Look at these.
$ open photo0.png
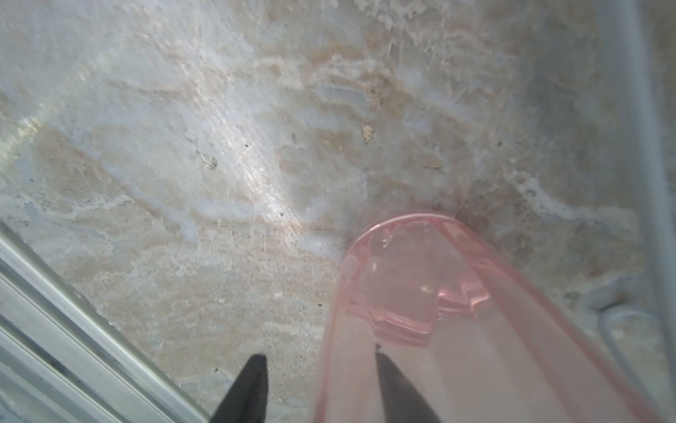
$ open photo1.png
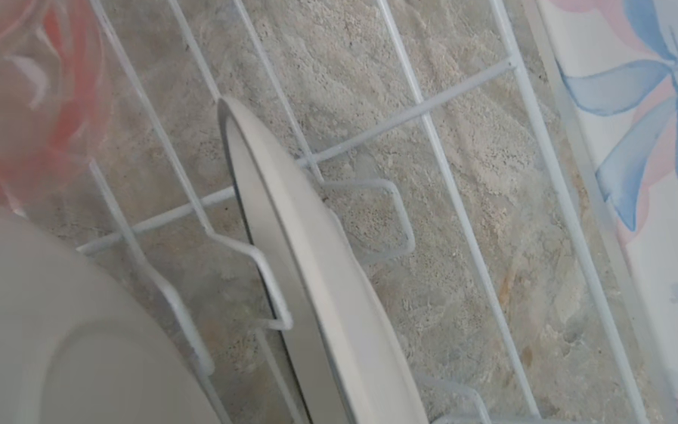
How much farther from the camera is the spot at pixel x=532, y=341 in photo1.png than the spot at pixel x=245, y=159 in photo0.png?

18.3 cm.

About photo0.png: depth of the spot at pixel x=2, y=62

Approx. 10.2 cm.

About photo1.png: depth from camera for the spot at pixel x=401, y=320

Approx. 26.8 cm.

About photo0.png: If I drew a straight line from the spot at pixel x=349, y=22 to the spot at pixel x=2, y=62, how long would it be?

Approx. 12.0 cm.

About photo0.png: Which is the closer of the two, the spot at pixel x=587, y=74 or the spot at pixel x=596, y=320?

The spot at pixel x=587, y=74.

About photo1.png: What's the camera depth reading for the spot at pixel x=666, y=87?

Approx. 30.1 cm.

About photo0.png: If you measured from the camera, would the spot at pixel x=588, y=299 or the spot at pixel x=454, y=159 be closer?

The spot at pixel x=454, y=159.

